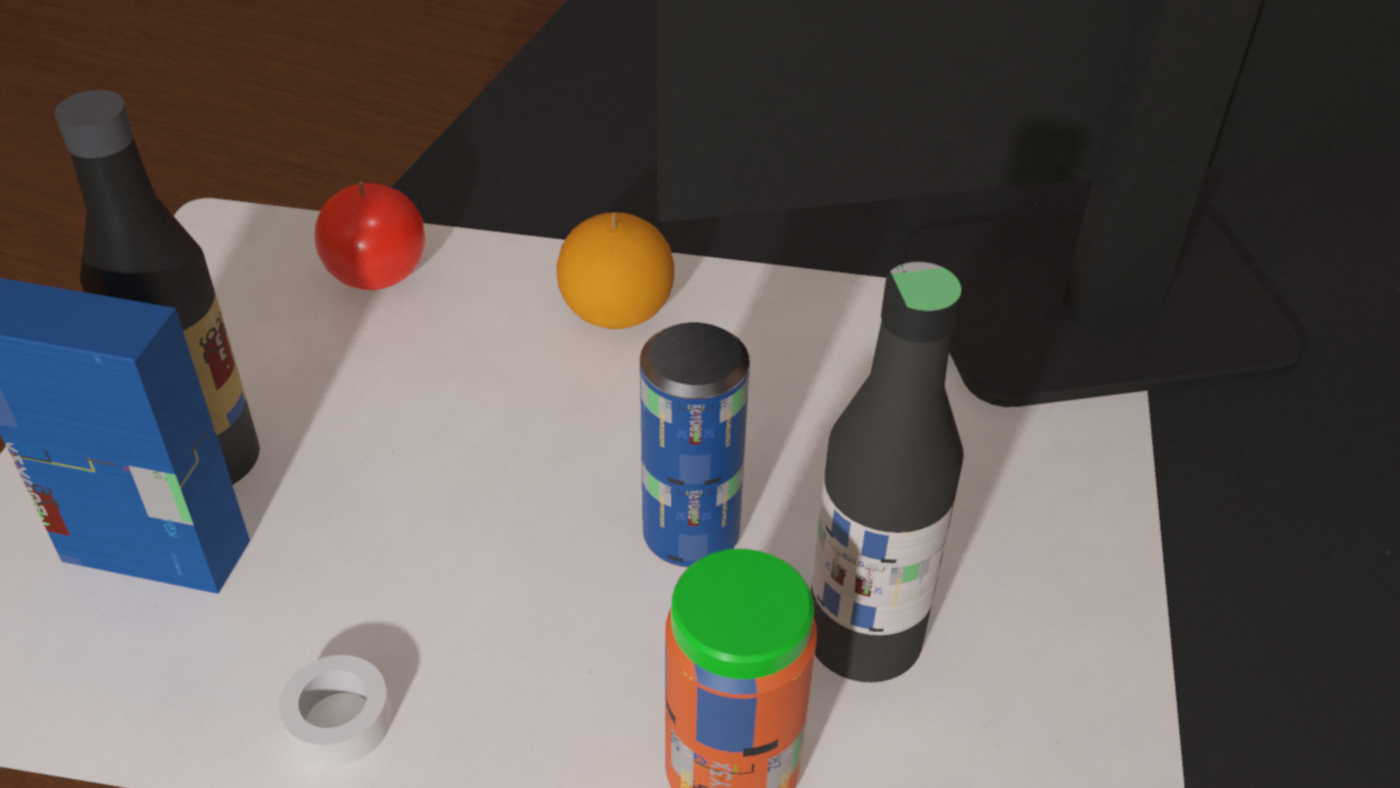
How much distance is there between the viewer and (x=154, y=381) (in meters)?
0.628

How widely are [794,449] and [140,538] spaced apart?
35.5 centimetres

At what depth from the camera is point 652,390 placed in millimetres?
659

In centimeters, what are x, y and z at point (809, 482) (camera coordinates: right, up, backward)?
(6.2, -5.0, -78.9)

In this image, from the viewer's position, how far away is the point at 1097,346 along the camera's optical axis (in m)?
0.861

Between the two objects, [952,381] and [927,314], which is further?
[952,381]

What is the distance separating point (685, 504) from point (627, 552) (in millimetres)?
64

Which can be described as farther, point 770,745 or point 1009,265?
point 1009,265

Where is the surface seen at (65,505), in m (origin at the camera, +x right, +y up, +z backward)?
(-0.319, -0.056, -0.699)

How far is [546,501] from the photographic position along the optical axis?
775 mm

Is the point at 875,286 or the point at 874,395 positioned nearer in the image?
the point at 874,395

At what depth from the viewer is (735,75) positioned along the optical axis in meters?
0.731

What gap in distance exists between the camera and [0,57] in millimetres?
2251

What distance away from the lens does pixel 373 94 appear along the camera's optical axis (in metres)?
2.192

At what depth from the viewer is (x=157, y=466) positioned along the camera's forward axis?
2.161ft

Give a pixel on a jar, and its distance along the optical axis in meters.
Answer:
(738,672), 0.551 meters

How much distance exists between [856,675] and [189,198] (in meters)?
1.585

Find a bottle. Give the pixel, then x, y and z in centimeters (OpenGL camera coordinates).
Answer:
(890, 487), at (8.1, -4.0, -59.5)

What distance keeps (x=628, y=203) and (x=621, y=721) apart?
42.0 cm
